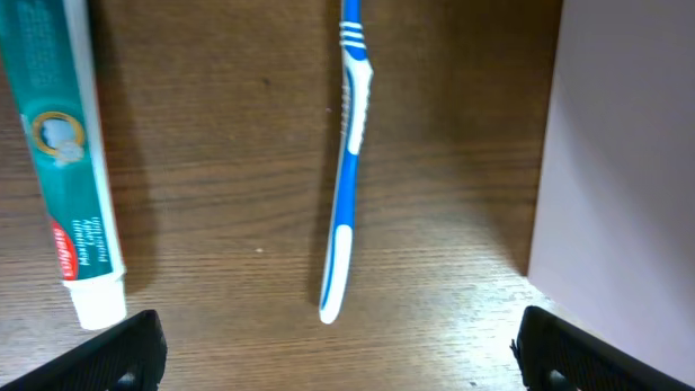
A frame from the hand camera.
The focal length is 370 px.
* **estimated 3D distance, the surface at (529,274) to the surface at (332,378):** 115 millimeters
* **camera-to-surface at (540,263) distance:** 178 millimeters
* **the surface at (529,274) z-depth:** 187 millimeters
